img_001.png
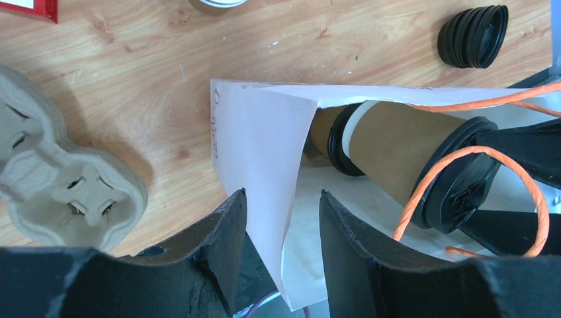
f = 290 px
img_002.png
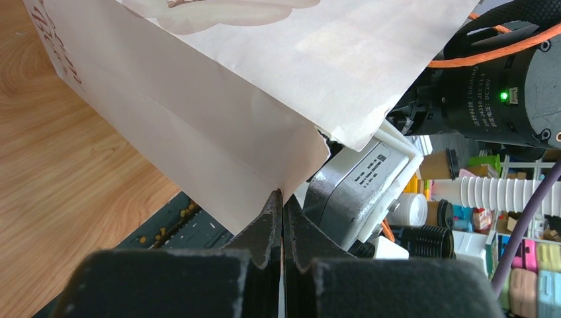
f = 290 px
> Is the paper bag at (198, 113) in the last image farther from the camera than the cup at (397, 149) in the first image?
no
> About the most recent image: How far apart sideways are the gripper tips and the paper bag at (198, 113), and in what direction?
left 4.3 cm
